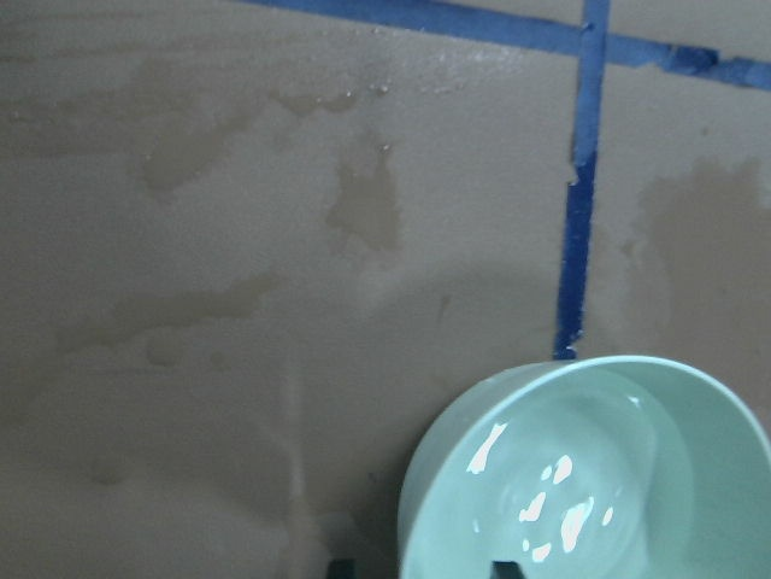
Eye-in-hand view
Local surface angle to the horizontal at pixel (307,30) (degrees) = 0
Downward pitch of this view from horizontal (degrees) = 76
